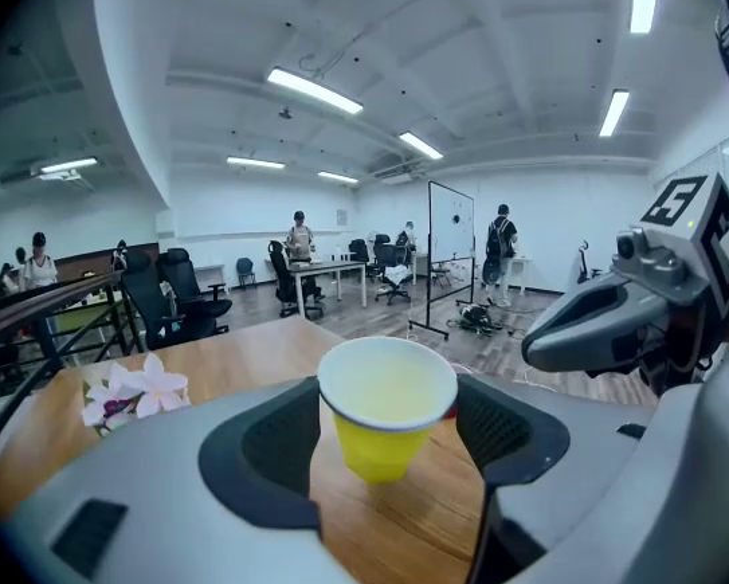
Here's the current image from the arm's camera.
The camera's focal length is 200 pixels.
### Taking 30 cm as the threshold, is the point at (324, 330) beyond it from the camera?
Yep.

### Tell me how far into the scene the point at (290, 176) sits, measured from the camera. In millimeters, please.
5237 mm.

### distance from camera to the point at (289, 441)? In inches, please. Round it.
3 in.

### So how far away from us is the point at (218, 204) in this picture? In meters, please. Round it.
4.21 m.

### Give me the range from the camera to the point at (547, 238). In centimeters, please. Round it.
311 cm.

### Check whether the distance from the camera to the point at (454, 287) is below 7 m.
Yep.

